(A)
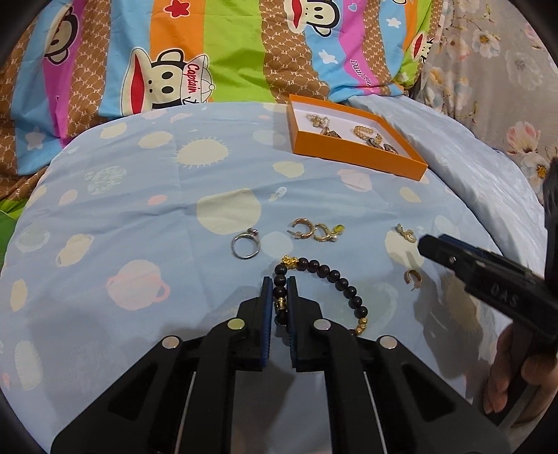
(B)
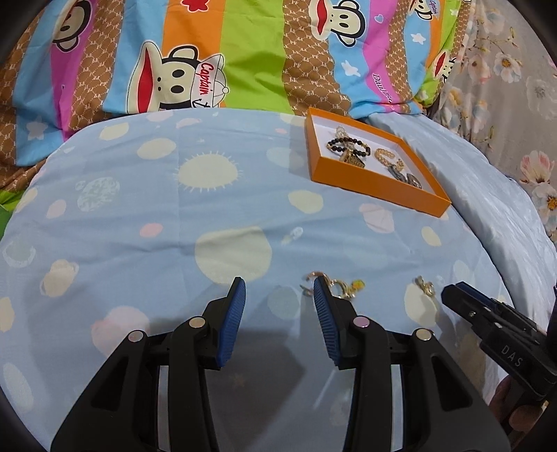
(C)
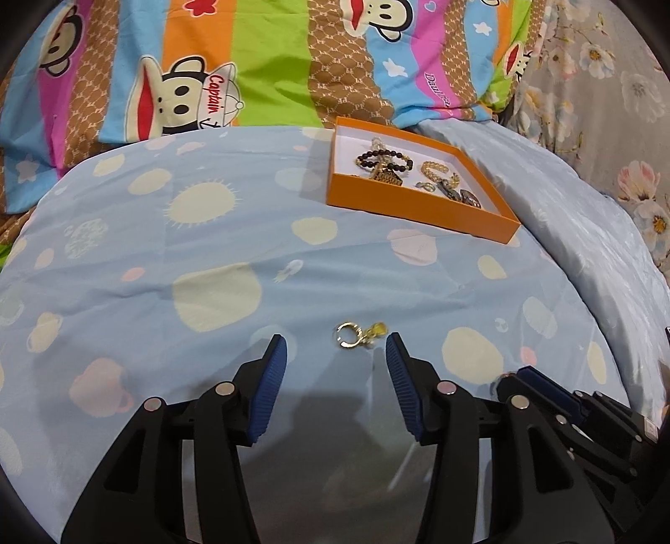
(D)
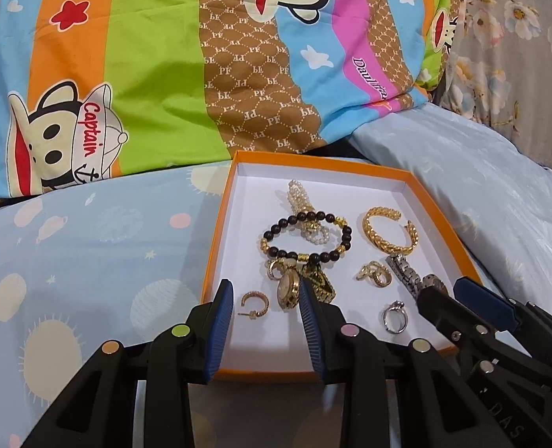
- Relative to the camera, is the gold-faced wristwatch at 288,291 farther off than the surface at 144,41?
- No
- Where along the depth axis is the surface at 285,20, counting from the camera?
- It's 32.6 centimeters away.
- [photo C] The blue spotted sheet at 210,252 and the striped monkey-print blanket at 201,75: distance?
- Around 38.3 centimeters, point to point.
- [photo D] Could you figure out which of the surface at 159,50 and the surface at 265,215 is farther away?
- Looks like the surface at 159,50.
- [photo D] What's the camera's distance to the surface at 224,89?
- It's roughly 31.2 centimeters from the lens.
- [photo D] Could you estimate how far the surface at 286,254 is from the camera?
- It's 17.3 centimeters away.
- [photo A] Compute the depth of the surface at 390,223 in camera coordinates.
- That's 19.9 centimeters.
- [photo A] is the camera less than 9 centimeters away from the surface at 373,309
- No
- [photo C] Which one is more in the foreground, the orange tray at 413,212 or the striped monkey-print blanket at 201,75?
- The orange tray is nearer the lens.
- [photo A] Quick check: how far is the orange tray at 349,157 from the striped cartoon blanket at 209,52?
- The distance is about 40.5 centimeters.
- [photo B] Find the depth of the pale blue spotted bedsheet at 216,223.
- Depth: 16.3 centimeters.
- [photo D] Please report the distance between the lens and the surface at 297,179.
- I'd estimate 25.8 centimeters.
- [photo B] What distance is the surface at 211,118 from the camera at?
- 29.6 centimeters or so.
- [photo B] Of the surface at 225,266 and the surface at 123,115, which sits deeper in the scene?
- The farther one is the surface at 123,115.
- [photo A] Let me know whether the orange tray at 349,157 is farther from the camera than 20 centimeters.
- Yes
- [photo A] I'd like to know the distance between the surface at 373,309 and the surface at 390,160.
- I get 21.3 centimeters.
